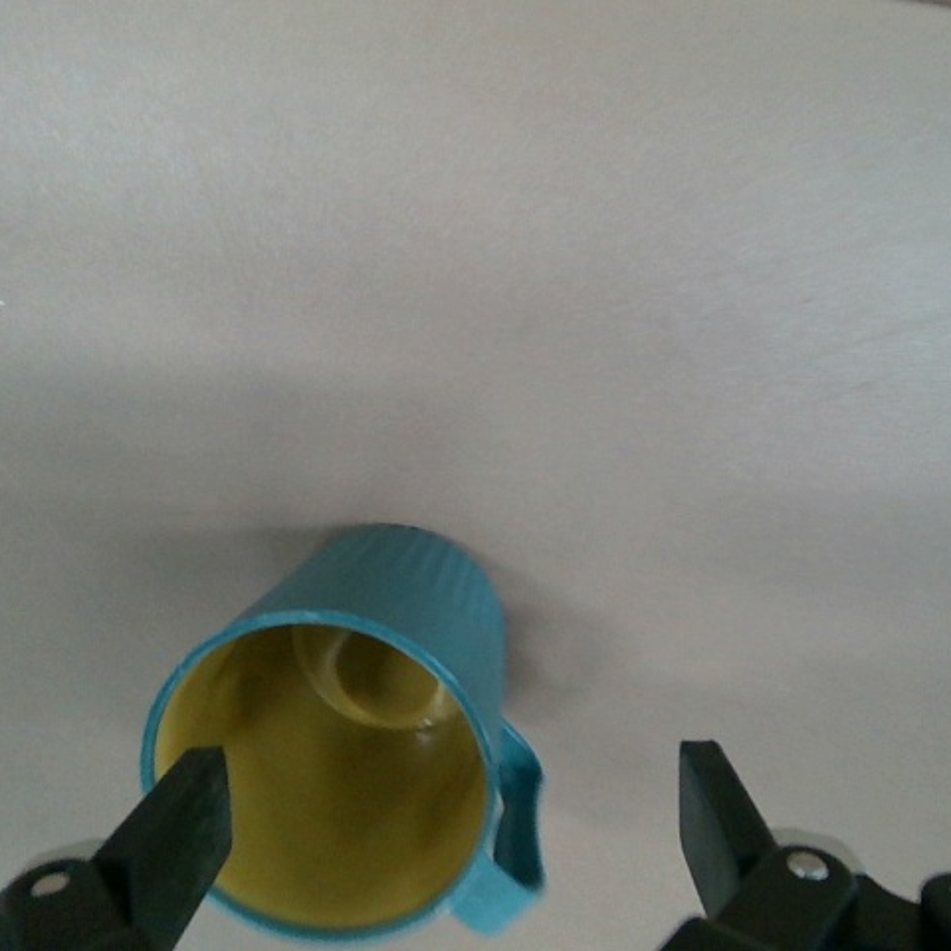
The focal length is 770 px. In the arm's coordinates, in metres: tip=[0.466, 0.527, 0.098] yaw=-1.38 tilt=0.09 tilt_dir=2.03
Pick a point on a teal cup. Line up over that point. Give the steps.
Teal cup: pixel (353, 765)
Spot straight below the gripper: (480, 669)
Gap right in the image: about -0.042 m
Gap up in the image: about -0.039 m
Image right, in the arm's axes = (cos(yaw), sin(yaw)) = (cos(-1.38), sin(-1.38)) = (0.190, -0.982)
Image up, in the arm's axes = (-sin(yaw), cos(yaw)) = (0.982, 0.190)
Move = gap right * image right + gap up * image up = -0.042 * (0.190, -0.982) + (-0.039) * (0.982, 0.190) = (-0.046, 0.034) m
Target = tip + move = (0.466, 0.527) + (-0.046, 0.034) = (0.420, 0.561) m
Length of the move = sqrt((-0.046)^2 + 0.034^2) = 0.057 m
Lined up already (within 0.02 m)? 0.057 >= 0.02, so no
